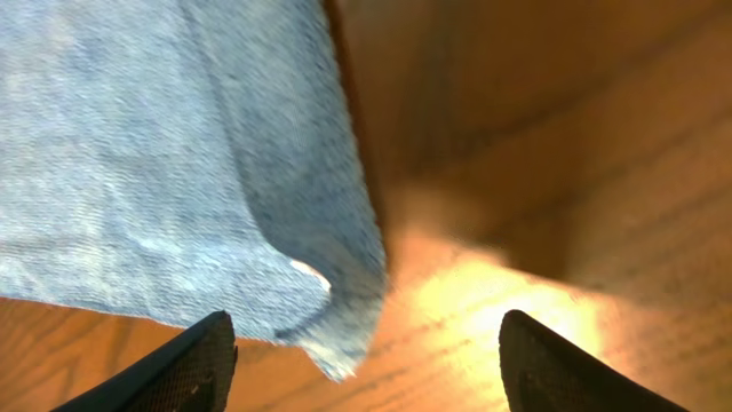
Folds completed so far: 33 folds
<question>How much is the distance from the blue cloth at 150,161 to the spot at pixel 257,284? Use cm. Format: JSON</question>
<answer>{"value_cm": 6.8}</answer>
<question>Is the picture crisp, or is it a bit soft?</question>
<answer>It's rather soft and blurry, without much fine detail.</answer>
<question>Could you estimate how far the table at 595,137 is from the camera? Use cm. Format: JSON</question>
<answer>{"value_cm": 9.8}</answer>
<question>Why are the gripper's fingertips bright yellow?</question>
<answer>They're actually black.</answer>
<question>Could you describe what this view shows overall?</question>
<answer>A greyish-blue piece of fabric lies on a brown wooden surface, with one corner pointing toward the bottom of the view. Two dark gripper fingertips reach in from the bottom edge, and a shadow falls across the wood on the right.</answer>
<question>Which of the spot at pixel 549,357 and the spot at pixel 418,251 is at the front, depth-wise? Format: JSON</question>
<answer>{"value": "spot at pixel 549,357"}</answer>
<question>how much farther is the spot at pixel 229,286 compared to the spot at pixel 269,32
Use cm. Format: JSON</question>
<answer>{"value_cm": 3.2}</answer>
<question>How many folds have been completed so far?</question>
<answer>So far, 33 folds have been completed.</answer>
